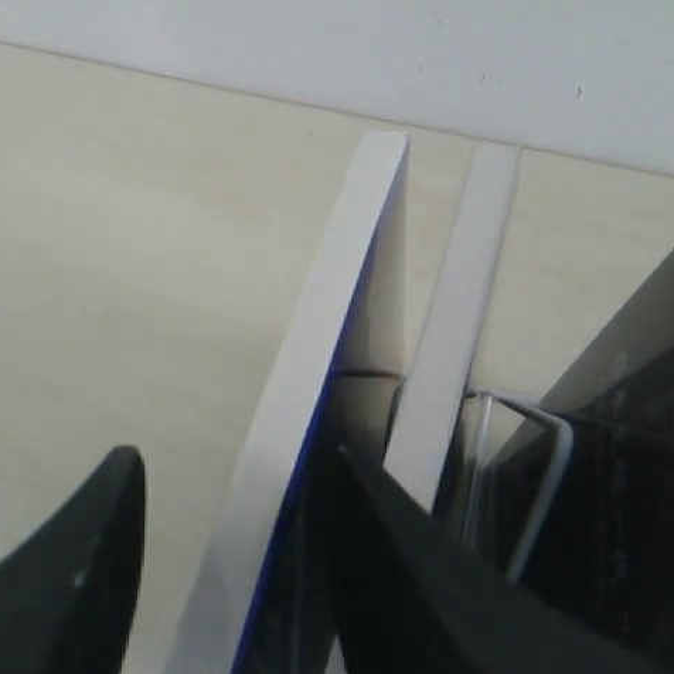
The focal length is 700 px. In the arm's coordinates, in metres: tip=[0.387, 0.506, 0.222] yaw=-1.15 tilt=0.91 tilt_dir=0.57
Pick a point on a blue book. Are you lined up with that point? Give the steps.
Blue book: pixel (283, 397)
Spot straight below the gripper: (250, 517)
Offset right in the image ≈ 0.007 m
Offset up in the image ≈ 0.025 m
Image right, in the arm's axes = (cos(yaw), sin(yaw)) = (cos(-1.15), sin(-1.15)) = (0.408, -0.913)
Image up, in the arm's axes = (-sin(yaw), cos(yaw)) = (0.913, 0.408)
Move = offset right × image right + offset up × image up = 0.007 × (0.408, -0.913) + 0.025 × (0.913, 0.408) = (0.026, 0.004) m
Goal = tip + move = (0.387, 0.506) + (0.026, 0.004) = (0.413, 0.510) m
Distance to move = √(0.026² + 0.004²) = 0.026 m
Lined up (within 0.02 m)? 0.026 ≥ 0.02, so no
